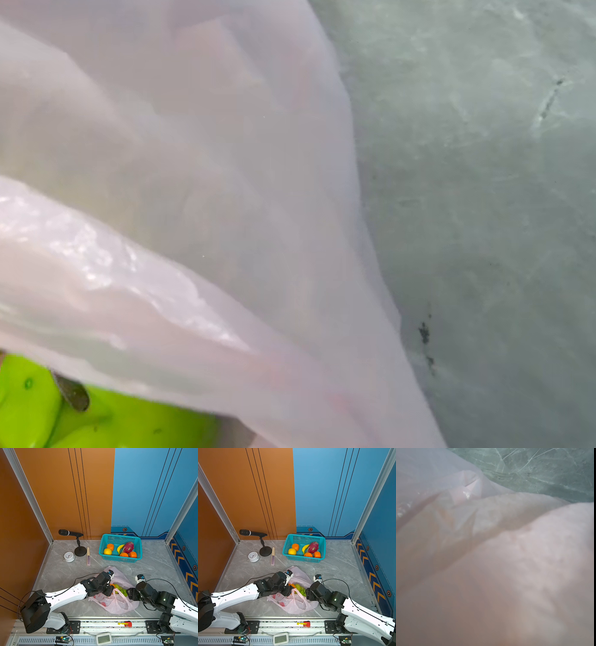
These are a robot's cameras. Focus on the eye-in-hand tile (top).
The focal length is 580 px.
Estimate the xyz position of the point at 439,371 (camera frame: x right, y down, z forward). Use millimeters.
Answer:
(40, 42, 198)

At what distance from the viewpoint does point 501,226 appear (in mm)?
202

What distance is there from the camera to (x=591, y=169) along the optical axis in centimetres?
20.1

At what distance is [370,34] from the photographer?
214 millimetres

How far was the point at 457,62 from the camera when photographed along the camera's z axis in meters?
0.210

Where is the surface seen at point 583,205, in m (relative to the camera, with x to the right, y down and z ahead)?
(0.080, -0.006, 0.200)

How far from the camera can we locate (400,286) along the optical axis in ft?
0.662

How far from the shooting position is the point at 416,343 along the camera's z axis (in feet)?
0.654

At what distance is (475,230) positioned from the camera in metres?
0.202

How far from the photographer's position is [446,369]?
19.8 centimetres

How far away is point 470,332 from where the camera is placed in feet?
0.651
